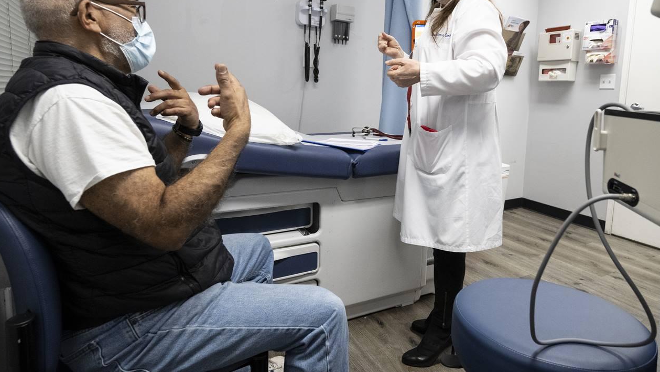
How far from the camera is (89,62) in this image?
921 mm

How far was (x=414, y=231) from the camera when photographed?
5.17 ft

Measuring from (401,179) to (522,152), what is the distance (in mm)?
2651

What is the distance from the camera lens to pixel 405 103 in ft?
7.99

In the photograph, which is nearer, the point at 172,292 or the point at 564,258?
the point at 172,292

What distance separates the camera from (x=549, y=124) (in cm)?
358

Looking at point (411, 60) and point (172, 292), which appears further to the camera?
point (411, 60)

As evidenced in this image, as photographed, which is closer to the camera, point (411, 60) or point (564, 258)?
point (411, 60)

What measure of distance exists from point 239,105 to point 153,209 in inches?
12.6

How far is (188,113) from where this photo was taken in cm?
127

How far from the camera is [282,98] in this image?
267cm

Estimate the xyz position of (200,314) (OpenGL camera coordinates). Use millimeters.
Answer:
(-262, -262, -944)

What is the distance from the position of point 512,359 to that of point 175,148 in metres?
1.03

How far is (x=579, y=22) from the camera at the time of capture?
10.7ft

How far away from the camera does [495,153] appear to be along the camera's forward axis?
1508mm

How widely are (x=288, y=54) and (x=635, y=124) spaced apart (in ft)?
7.45

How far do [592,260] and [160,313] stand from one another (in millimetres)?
2616

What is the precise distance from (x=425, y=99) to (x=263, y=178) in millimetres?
643

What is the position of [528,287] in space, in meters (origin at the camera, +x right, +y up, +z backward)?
(0.50, -0.25, -1.04)

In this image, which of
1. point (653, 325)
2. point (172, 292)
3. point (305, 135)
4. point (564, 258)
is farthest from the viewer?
point (564, 258)

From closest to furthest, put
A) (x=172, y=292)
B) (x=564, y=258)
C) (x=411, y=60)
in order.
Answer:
(x=172, y=292)
(x=411, y=60)
(x=564, y=258)

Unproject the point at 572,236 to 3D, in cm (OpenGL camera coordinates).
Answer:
(181, -38, -308)

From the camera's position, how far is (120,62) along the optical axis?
1054 mm
